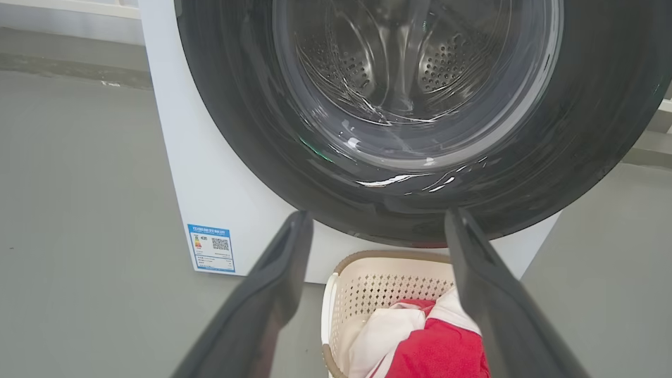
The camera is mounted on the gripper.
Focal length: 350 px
- nearer the camera? the spot at pixel (351,68) or the spot at pixel (653,159)
a: the spot at pixel (653,159) b: the spot at pixel (351,68)
- b
- Could you check which is nearer to the camera, the spot at pixel (496,210) or the spot at pixel (647,274)?
a: the spot at pixel (496,210) b: the spot at pixel (647,274)
- a
- Depth of the spot at pixel (534,11) from the viewer?
a: 36.9 cm b: 70.8 cm
- a
- At what distance from the camera does the spot at pixel (515,47) appear?
a: 40.5 cm b: 66.7 cm
- a
- How far is the spot at pixel (647,274) from the spot at pixel (515,47)?
a: 133.5 cm b: 92.7 cm
- b
- distance from camera to the spot at pixel (551,145)?
a: 349.4 cm b: 41.8 cm c: 84.9 cm d: 172.2 cm
- b
